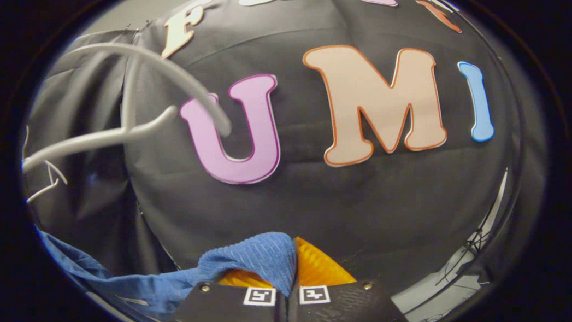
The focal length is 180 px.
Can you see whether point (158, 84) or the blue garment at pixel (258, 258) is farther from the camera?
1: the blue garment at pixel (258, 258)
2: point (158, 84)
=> 2
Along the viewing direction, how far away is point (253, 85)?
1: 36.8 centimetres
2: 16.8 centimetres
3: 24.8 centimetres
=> 1
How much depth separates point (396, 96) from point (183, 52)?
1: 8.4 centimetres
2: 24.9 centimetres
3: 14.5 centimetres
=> 1
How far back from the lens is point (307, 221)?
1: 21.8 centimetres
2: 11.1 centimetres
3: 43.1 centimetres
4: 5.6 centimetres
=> 3
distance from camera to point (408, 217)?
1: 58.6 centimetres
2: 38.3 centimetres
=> 2
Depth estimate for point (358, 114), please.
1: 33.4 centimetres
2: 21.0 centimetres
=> 1
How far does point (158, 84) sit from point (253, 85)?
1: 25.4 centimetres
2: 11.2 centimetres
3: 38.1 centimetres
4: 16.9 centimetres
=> 3
